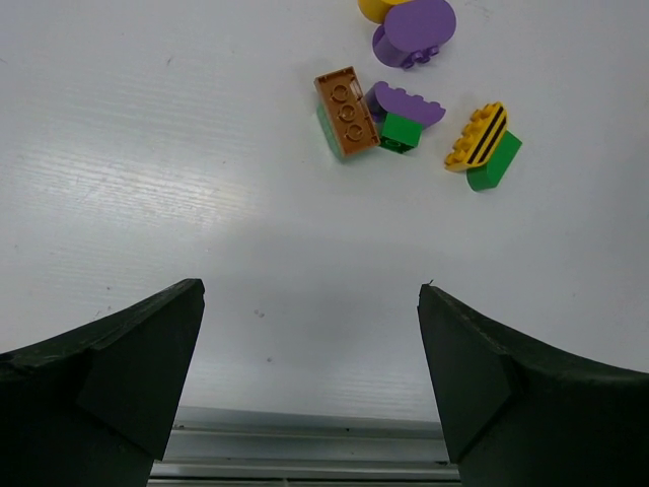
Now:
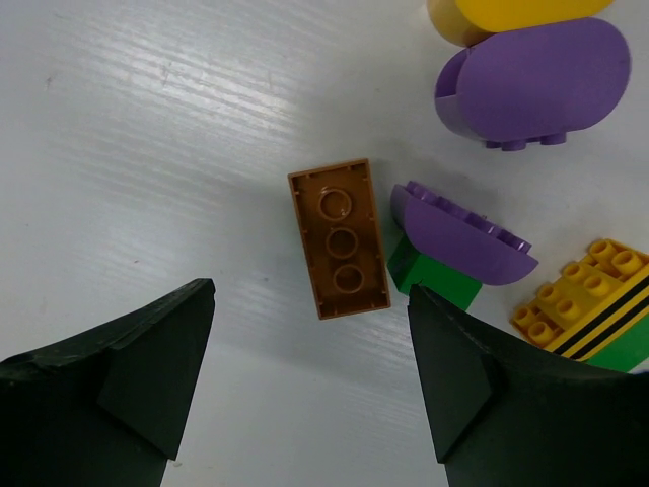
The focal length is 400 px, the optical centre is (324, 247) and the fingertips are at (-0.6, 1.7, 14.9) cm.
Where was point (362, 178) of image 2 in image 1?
[352, 76]
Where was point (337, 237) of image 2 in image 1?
[345, 109]
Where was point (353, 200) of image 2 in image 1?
[349, 89]
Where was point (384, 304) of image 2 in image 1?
[376, 142]
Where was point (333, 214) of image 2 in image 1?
[341, 97]
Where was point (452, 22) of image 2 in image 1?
[374, 7]
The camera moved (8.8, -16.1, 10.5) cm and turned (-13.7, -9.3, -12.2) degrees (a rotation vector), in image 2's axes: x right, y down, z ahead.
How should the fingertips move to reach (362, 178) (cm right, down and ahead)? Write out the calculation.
Same point in image 1: (352, 76)
Lens distortion: small
With the camera's turn undone = (352, 76) rotated by (13.7, 9.3, 12.2) degrees = (482, -41)
Disparity in y = -41 − 178 = -219 px
Pixels from centre = -41 − 247 = -288 px
Depth = (focal length × move down − pixels from centre × move ahead) ÷ disparity = (400 × (-16.1) − (-288) × 10.5) ÷ (-219) = (-6440 − (-3024)) ÷ (-219) = -3416 ÷ (-219) = 15.6 cm
Right of the camera = (x − centre x) × depth ÷ focal length = (362 − 324) × 15.6 ÷ 400 = 1.5 cm
Down from the camera = (y − centre y) × depth ÷ focal length = (178 − 247) × 15.6 ÷ 400 = -2.7 cm
Offset = (right, down, depth) − fingertips = (1.5, -2.7, 15.6) − (-0.6, 1.7, 14.9) = (2.1, -4.4, 0.7) cm
Between the fingers? no
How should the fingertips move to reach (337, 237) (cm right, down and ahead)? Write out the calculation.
Same point in image 1: (345, 109)
Lens distortion: small
With the camera's turn undone = (345, 109) rotated by (13.7, 9.3, 12.2) degrees = (463, 1)
Disparity in y = 1 − 237 = -236 px
Pixels from centre = 1 − 247 = -246 px
Depth = (focal length × move down − pixels from centre × move ahead) ÷ disparity = (400 × (-16.1) − (-246) × 10.5) ÷ (-236) = (-6440 − (-2583)) ÷ (-236) = -3857 ÷ (-236) = 16.3 cm
Right of the camera = (x − centre x) × depth ÷ focal length = (337 − 324) × 16.3 ÷ 400 = 0.5 cm
Down from the camera = (y − centre y) × depth ÷ focal length = (237 − 247) × 16.3 ÷ 400 = -0.4 cm
Offset = (right, down, depth) − fingertips = (0.5, -0.4, 16.3) − (-0.6, 1.7, 14.9) = (1.1, -2.1, 1.4) cm
Between the fingers? no
